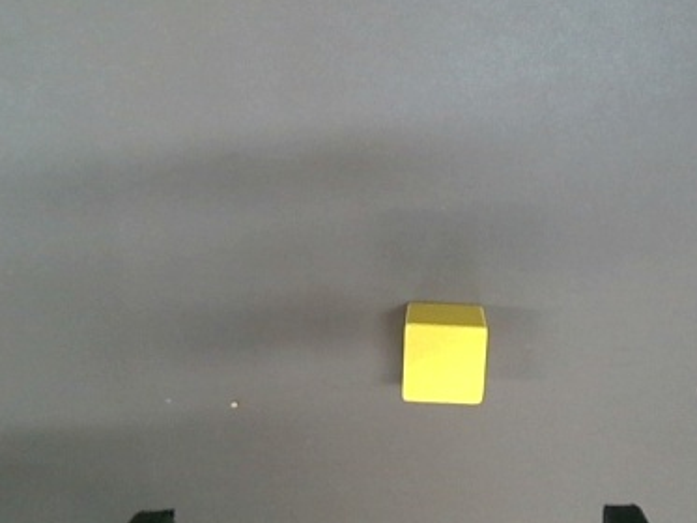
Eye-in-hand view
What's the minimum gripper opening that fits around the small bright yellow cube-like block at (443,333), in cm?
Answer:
4.8cm
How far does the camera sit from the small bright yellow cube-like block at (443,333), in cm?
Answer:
42.7cm
